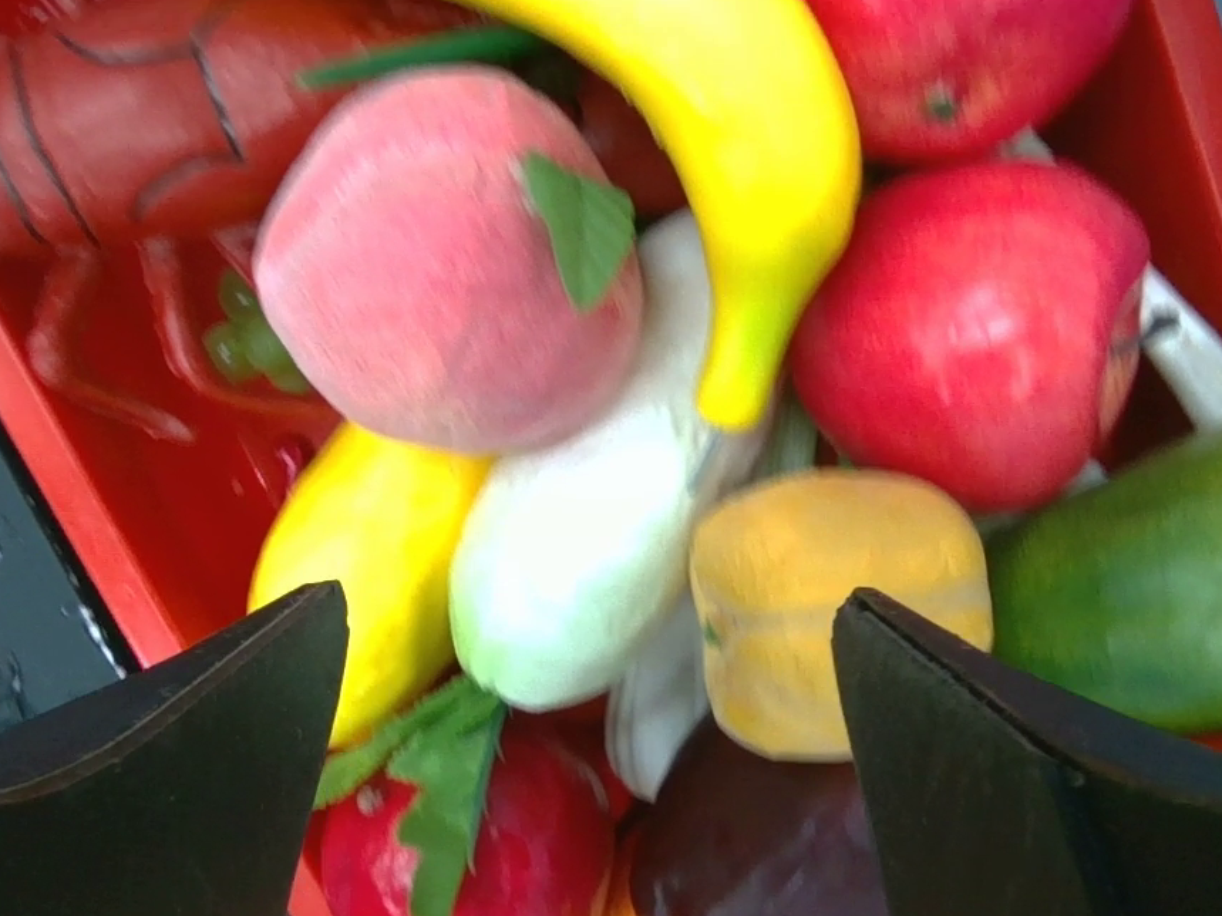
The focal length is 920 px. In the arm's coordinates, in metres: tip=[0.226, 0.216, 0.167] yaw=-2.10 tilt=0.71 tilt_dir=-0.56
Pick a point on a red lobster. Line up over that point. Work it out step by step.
Red lobster: pixel (121, 123)
Where the gripper would land: (580, 538)
Error right in the image ≈ -0.092 m
Error up in the image ≈ 0.085 m
Image right, in the arm's axes = (cos(yaw), sin(yaw)) = (cos(-2.10), sin(-2.10)) = (-0.505, -0.863)
Image up, in the arm's axes = (-sin(yaw), cos(yaw)) = (0.863, -0.505)
Move = error right × image right + error up × image up = -0.092 × (-0.505, -0.863) + 0.085 × (0.863, -0.505) = (0.120, 0.036) m
New position = tip + move = (0.226, 0.216) + (0.120, 0.036) = (0.346, 0.252) m
Length of the move = √(0.120² + 0.036²) = 0.125 m
Lined up before the move (within 0.02 m)? 0.125 ≥ 0.02, so no
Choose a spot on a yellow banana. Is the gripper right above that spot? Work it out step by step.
Yellow banana: pixel (716, 56)
Where the gripper would land: (580, 538)
Error right in the image ≈ 0.024 m
Error up in the image ≈ 0.090 m
Image right, in the arm's axes = (cos(yaw), sin(yaw)) = (cos(-2.10), sin(-2.10)) = (-0.505, -0.863)
Image up, in the arm's axes = (-sin(yaw), cos(yaw)) = (0.863, -0.505)
Move = error right × image right + error up × image up = 0.024 × (-0.505, -0.863) + 0.090 × (0.863, -0.505) = (0.066, -0.066) m
New position = tip + move = (0.226, 0.216) + (0.066, -0.066) = (0.292, 0.150) m
Length of the move = √(0.066² + (-0.066)²) = 0.093 m
Lined up (within 0.02 m)? 0.093 ≥ 0.02, so no
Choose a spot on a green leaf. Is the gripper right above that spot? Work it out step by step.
Green leaf: pixel (582, 205)
Where the gripper would land: (580, 538)
Error right in the image ≈ 0.001 m
Error up in the image ≈ 0.066 m
Image right, in the arm's axes = (cos(yaw), sin(yaw)) = (cos(-2.10), sin(-2.10)) = (-0.505, -0.863)
Image up, in the arm's axes = (-sin(yaw), cos(yaw)) = (0.863, -0.505)
Move = error right × image right + error up × image up = 0.001 × (-0.505, -0.863) + 0.066 × (0.863, -0.505) = (0.056, -0.034) m
New position = tip + move = (0.226, 0.216) + (0.056, -0.034) = (0.282, 0.182) m
Length of the move = √(0.056² + (-0.034)²) = 0.066 m
Lined up (within 0.02 m)? 0.066 ≥ 0.02, so no
